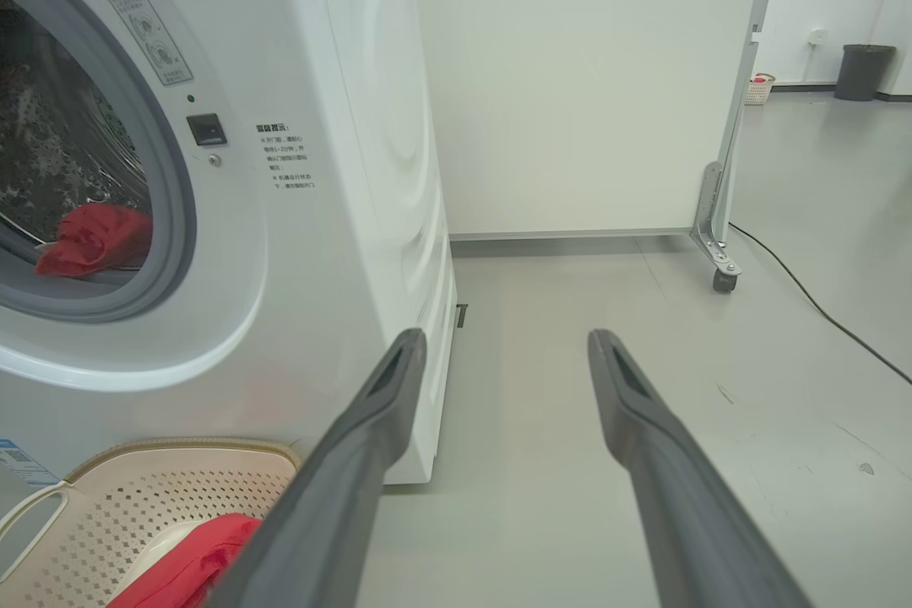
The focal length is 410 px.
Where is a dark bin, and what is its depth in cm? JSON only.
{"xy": [861, 72], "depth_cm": 253.5}
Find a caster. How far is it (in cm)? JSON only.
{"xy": [723, 279], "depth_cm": 84.7}
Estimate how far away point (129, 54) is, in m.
0.26
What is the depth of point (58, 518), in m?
0.41
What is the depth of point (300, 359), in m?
0.39
